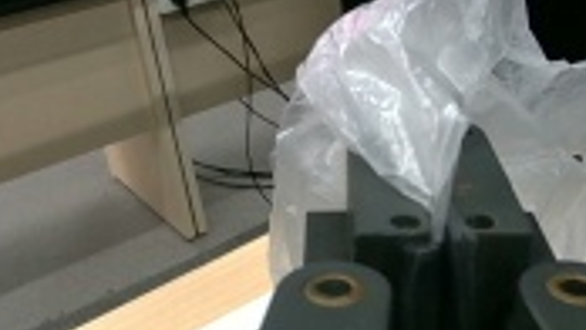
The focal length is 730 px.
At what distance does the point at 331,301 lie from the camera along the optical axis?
0.237 feet

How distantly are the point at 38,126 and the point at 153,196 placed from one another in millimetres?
538

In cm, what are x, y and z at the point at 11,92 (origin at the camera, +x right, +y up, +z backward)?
(-59.8, 15.8, -159.8)

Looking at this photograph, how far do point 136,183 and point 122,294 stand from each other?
47.6cm

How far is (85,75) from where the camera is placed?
5.514ft

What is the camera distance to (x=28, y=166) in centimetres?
168.6

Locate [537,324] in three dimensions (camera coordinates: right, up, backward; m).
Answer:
(0.023, -0.015, -0.067)

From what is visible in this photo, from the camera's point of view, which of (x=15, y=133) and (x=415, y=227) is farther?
(x=15, y=133)

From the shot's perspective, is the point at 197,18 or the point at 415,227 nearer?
the point at 415,227

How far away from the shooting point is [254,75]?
6.096 feet

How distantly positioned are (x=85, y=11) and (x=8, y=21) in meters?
0.164

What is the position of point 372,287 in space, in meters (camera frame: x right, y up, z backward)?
(0.008, -0.012, -0.073)

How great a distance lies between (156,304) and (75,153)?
124.3 cm

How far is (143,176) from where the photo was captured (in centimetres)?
215.4

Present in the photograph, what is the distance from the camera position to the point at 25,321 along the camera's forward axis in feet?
5.924

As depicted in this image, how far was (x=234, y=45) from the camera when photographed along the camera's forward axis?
1.821 meters

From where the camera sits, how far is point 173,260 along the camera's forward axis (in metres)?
1.957

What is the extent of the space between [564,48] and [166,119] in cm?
95.6

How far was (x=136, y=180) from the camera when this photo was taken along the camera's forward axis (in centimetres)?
223.1

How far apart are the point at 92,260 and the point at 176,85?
558mm
